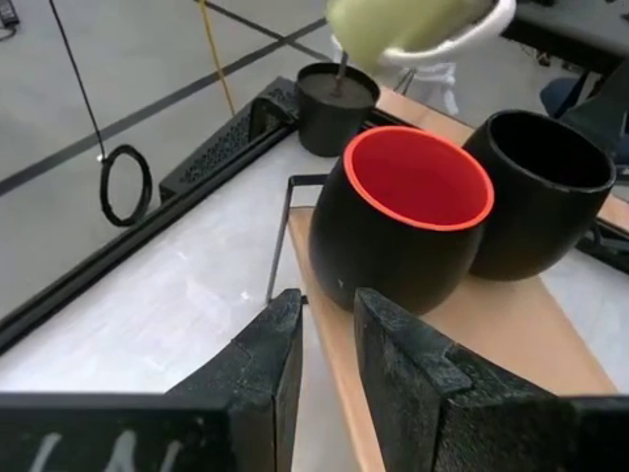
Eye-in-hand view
depth to the black pot at column 336, row 106 (m) = 0.58
lens-to-spot at column 58, row 121 distance (m) = 1.99
the spot at column 488, row 76 depth beyond the spot at column 189, row 228 (m) = 2.21
the spot at column 177, row 72 camera distance (m) = 2.44
distant one of the spot at column 421, row 244, the spot at column 206, row 405 = spot at column 421, row 244
the spot at column 481, row 98 camera depth (m) = 2.52
distance the black pot at column 336, row 106 to the spot at column 177, row 72 (m) = 2.18
